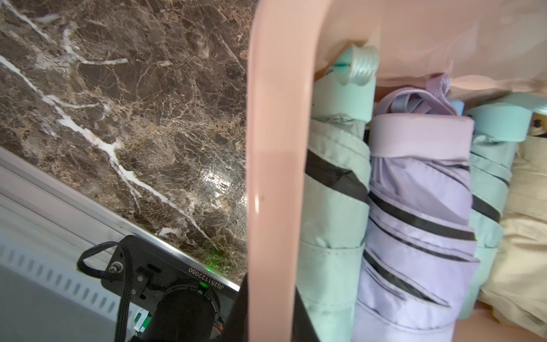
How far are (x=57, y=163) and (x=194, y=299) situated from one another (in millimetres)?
193

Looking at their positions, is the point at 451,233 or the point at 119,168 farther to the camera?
the point at 119,168

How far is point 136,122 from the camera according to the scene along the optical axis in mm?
184

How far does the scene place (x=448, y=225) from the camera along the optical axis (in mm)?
106

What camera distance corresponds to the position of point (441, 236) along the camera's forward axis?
106 millimetres

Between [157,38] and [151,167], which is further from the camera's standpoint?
[151,167]

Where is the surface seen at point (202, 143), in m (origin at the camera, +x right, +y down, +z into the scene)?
(-0.070, -0.025, 0.191)

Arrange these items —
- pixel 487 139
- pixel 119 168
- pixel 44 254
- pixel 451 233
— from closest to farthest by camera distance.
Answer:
1. pixel 451 233
2. pixel 487 139
3. pixel 119 168
4. pixel 44 254

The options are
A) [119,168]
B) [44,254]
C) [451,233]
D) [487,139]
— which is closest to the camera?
[451,233]

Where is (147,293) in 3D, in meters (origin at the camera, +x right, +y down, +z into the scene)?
(-0.138, 0.126, 0.209)

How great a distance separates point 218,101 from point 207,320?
22.3 centimetres

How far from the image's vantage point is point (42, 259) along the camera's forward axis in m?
0.217

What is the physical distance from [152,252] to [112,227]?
5.2cm

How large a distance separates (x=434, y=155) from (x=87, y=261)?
0.337 m

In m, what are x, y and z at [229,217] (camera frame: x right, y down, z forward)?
(-0.048, 0.048, 0.209)

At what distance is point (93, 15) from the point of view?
0.163 meters

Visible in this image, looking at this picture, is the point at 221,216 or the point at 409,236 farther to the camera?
the point at 221,216

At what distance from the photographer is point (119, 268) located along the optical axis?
205mm

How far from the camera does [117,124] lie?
18.5 cm

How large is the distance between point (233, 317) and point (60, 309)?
32.4cm

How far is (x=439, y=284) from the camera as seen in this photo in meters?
0.107

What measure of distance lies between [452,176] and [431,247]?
0.123 ft

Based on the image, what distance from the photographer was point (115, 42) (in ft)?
0.552
